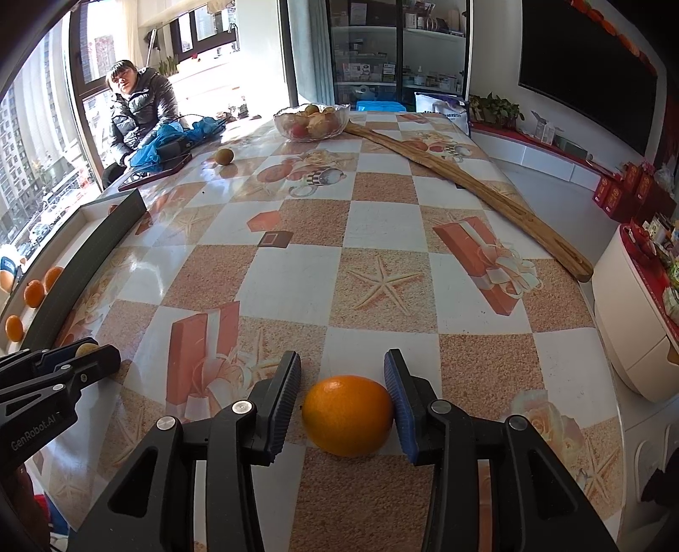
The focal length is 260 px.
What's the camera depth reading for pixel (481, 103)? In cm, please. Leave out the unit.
139.4

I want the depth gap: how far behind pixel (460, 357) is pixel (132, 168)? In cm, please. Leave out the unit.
29.6

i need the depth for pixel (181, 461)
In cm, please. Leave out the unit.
5.2

